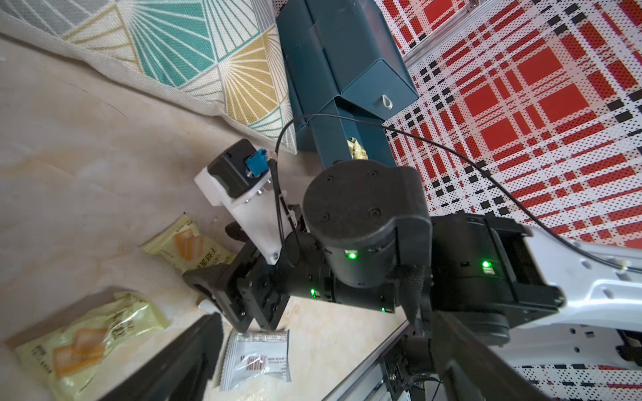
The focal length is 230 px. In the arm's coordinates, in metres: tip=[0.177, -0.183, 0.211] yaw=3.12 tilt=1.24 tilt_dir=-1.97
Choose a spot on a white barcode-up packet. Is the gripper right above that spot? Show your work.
White barcode-up packet: at (257, 351)
Spot straight below the gripper: (165, 346)
Offset right in the image ≈ 0.087 m
Offset up in the image ≈ -0.002 m
Image right, in the arm's axes = (cos(yaw), sin(yaw)) = (cos(3.12), sin(3.12)) = (-1.000, 0.022)
Image up, in the arm's axes = (-sin(yaw), cos(yaw)) = (-0.022, -1.000)
Move = offset right · image right + offset up · image up = 0.087 · (-1.000, 0.022) + (-0.002) · (-0.022, -1.000) = (-0.087, 0.004) m
New position = tip + move = (0.177, -0.183) + (-0.087, 0.004) = (0.090, -0.179) m
Length of the move = √((-0.087)² + 0.004²) = 0.087 m
Lined up (within 0.02 m)? 0.087 ≥ 0.02, so no
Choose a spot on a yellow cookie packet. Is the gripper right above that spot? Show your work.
Yellow cookie packet: at (186, 248)
Spot straight below the gripper: (165, 346)
Offset right in the image ≈ -0.011 m, after correcting for the viewing angle (in raw pixels, the point is right of the landing spot)
Offset up in the image ≈ 0.087 m
Image right, in the arm's axes = (cos(yaw), sin(yaw)) = (cos(3.12), sin(3.12)) = (-1.000, 0.022)
Image up, in the arm's axes = (-sin(yaw), cos(yaw)) = (-0.022, -1.000)
Move = offset right · image right + offset up · image up = -0.011 · (-1.000, 0.022) + 0.087 · (-0.022, -1.000) = (0.009, -0.087) m
New position = tip + move = (0.177, -0.183) + (0.009, -0.087) = (0.186, -0.270) m
Length of the move = √(0.009² + (-0.087)²) = 0.087 m
Lined up (within 0.02 m)? 0.087 ≥ 0.02, so no
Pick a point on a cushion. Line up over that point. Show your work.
Cushion: at (197, 52)
Spot straight below the gripper: (165, 346)
Offset right in the image ≈ -0.085 m, after correcting for the viewing angle (in raw pixels, the point is right of the landing spot)
Offset up in the image ≈ 0.225 m
Image right, in the arm's axes = (cos(yaw), sin(yaw)) = (cos(3.12), sin(3.12)) = (-1.000, 0.022)
Image up, in the arm's axes = (-sin(yaw), cos(yaw)) = (-0.022, -1.000)
Move = offset right · image right + offset up · image up = -0.085 · (-1.000, 0.022) + 0.225 · (-0.022, -1.000) = (0.080, -0.227) m
New position = tip + move = (0.177, -0.183) + (0.080, -0.227) = (0.257, -0.410) m
Length of the move = √(0.080² + (-0.227)²) = 0.241 m
Already lined up (within 0.02 m)? 0.241 ≥ 0.02, so no
